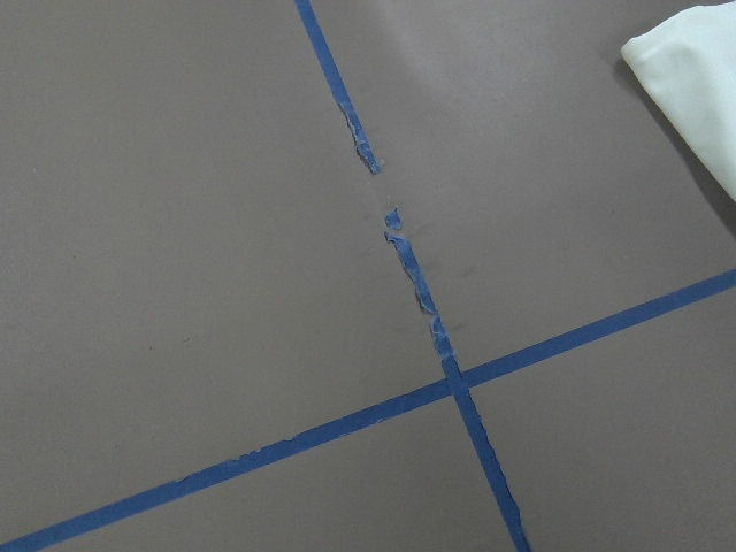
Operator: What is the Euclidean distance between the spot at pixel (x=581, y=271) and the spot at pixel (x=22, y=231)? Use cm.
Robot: The spot at pixel (x=22, y=231) lies at a distance from the spot at pixel (x=581, y=271) of about 36 centimeters.
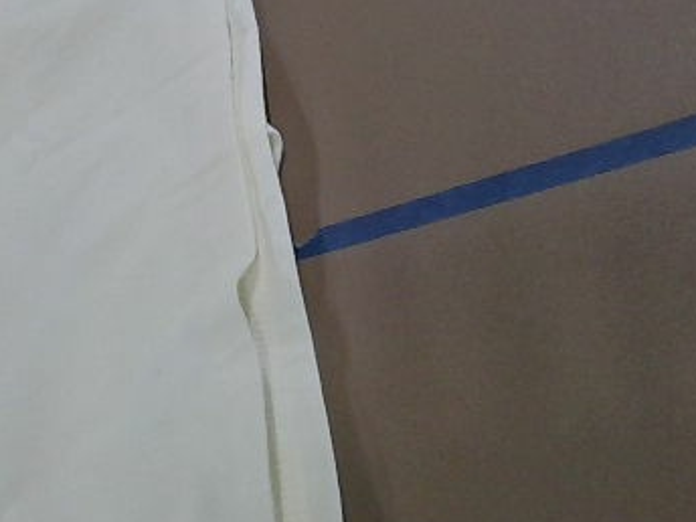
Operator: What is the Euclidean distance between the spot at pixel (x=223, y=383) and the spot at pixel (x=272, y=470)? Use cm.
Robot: The spot at pixel (x=272, y=470) lies at a distance from the spot at pixel (x=223, y=383) of about 4 centimeters.
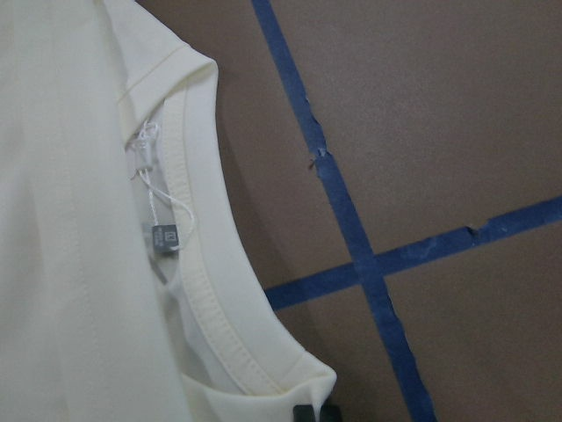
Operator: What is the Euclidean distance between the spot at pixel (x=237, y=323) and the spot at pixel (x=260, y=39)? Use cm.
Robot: The spot at pixel (x=260, y=39) lies at a distance from the spot at pixel (x=237, y=323) of about 15 centimeters.
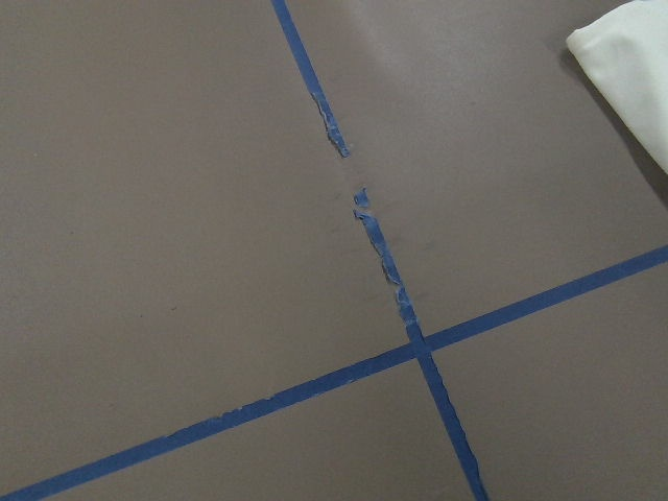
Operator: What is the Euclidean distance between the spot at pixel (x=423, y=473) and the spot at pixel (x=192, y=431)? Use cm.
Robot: The spot at pixel (x=192, y=431) lies at a distance from the spot at pixel (x=423, y=473) of about 14 centimeters.
